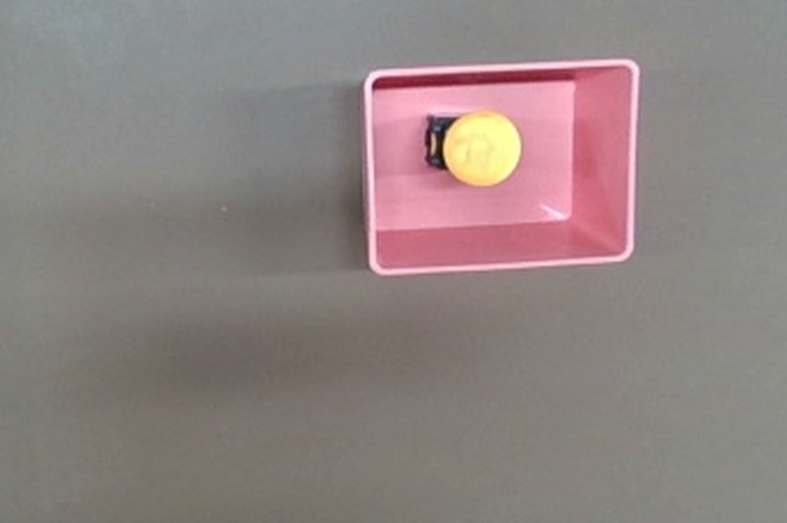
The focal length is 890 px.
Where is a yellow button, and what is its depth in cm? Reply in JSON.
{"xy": [480, 145], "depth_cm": 45.2}
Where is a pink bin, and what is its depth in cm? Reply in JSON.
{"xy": [567, 207], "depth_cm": 54.2}
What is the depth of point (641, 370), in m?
0.565
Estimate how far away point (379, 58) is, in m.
0.522
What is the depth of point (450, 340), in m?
0.557
